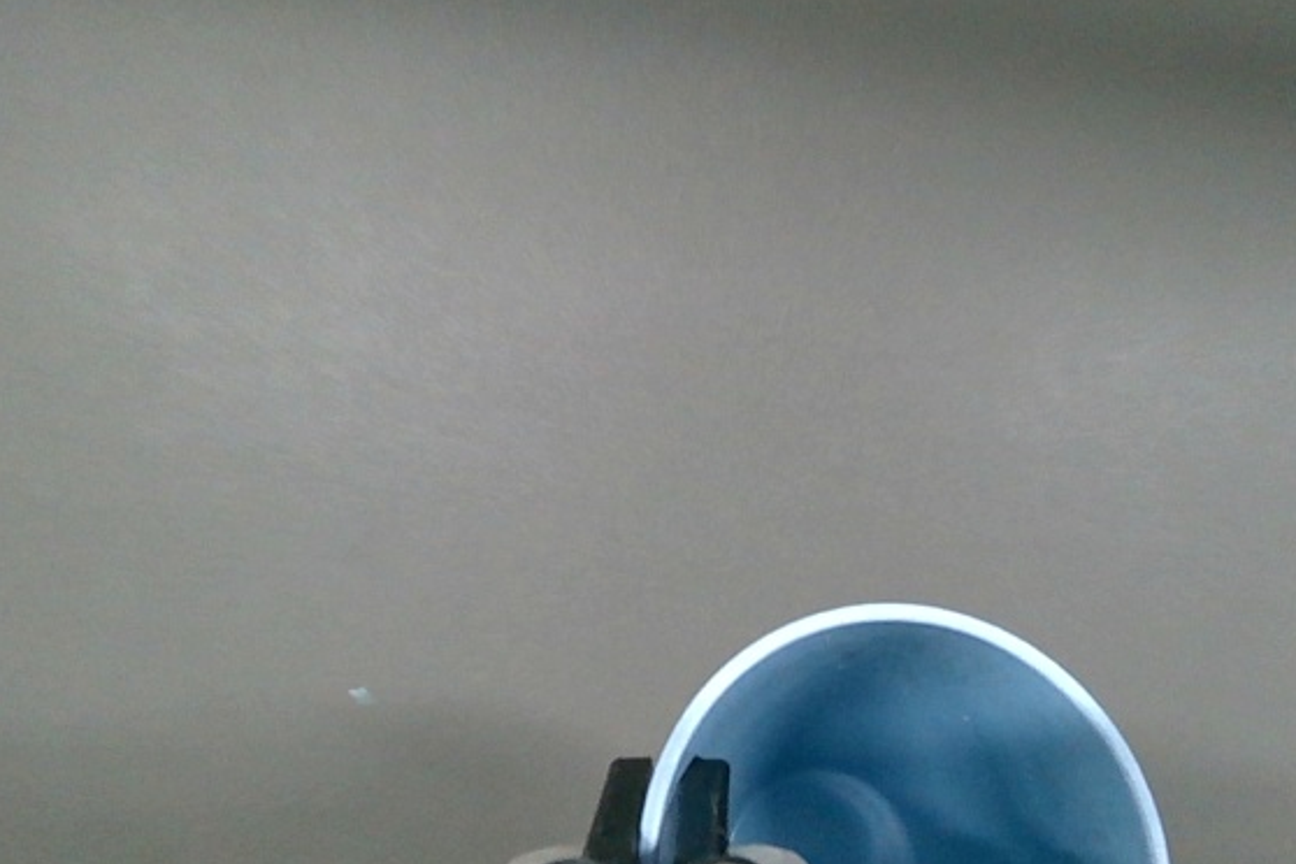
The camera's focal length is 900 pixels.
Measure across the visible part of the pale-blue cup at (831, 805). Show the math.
Real span ≈ 7.7 cm
Endpoints: (647, 803), (1156, 811)
Span in the image = √((1156 − 647)² + (811 − 803)²) = 509 px
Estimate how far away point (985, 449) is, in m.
0.370
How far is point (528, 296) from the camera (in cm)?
36.2
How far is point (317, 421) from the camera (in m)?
0.355
